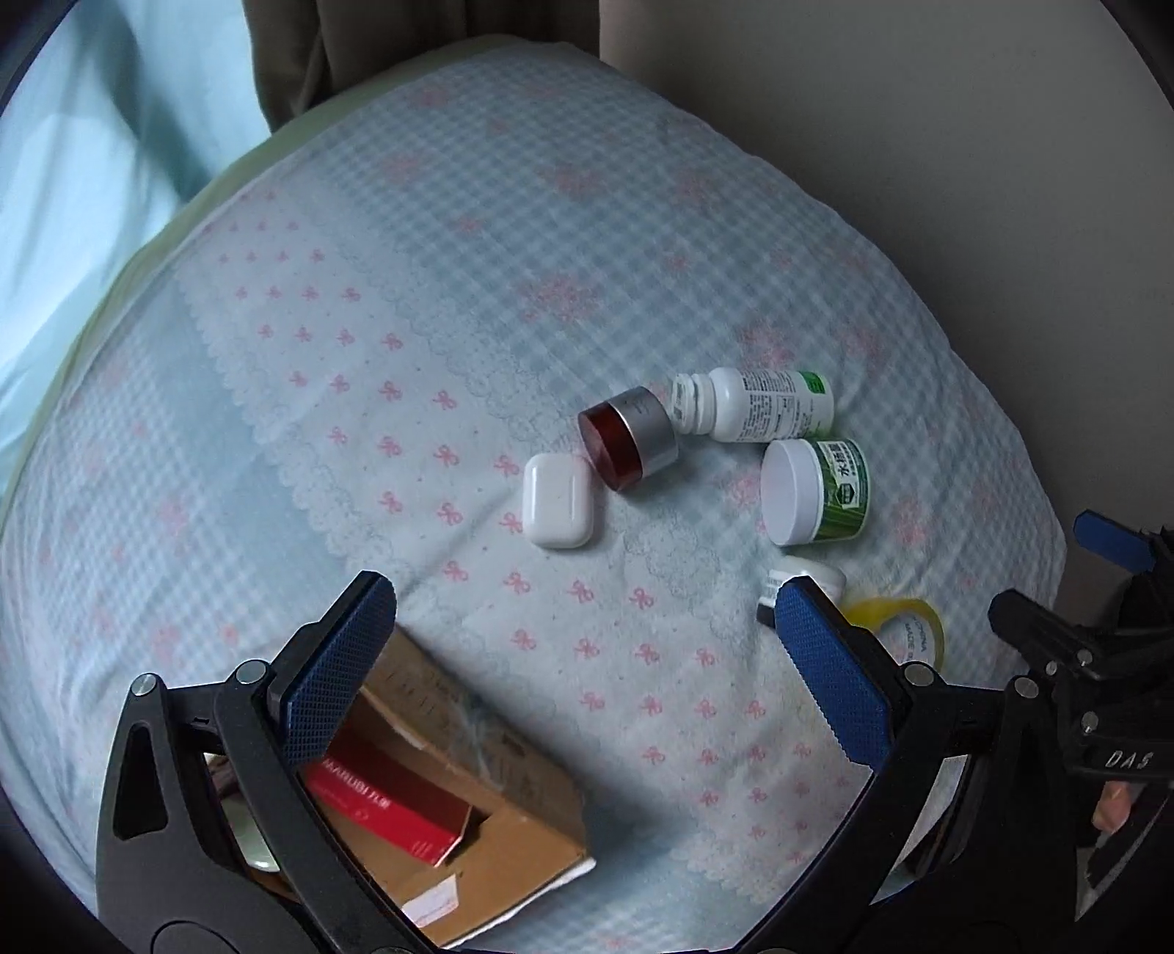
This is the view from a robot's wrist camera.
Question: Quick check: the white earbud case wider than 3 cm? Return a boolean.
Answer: true

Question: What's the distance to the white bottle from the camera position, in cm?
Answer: 26.4 cm

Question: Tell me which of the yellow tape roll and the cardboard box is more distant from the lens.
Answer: the yellow tape roll

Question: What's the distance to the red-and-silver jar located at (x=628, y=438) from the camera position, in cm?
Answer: 25.2 cm

